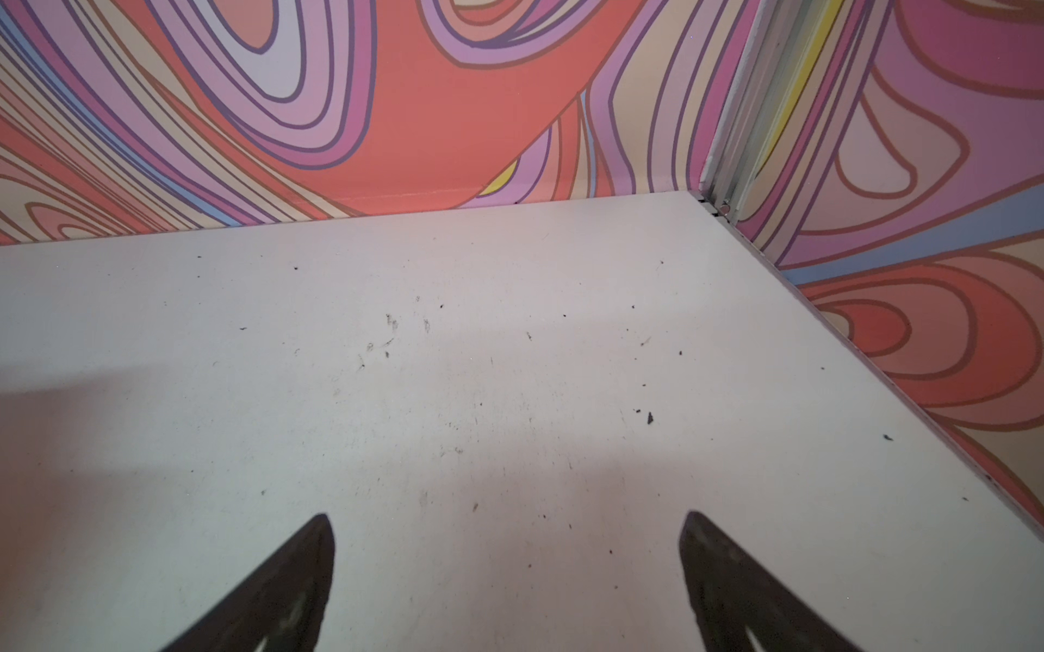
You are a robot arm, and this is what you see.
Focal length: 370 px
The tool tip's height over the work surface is 8 cm.
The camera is 18 cm above the work surface.
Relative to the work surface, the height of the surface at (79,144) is 7 cm.
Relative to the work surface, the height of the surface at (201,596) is 0 cm.
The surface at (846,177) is 5 cm above the work surface.
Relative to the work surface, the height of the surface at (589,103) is 8 cm.
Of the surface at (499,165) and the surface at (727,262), the surface at (727,262) is lower.
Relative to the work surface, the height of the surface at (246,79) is 11 cm.
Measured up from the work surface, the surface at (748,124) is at 6 cm.
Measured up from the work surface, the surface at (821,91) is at 10 cm.
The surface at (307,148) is 6 cm above the work surface.
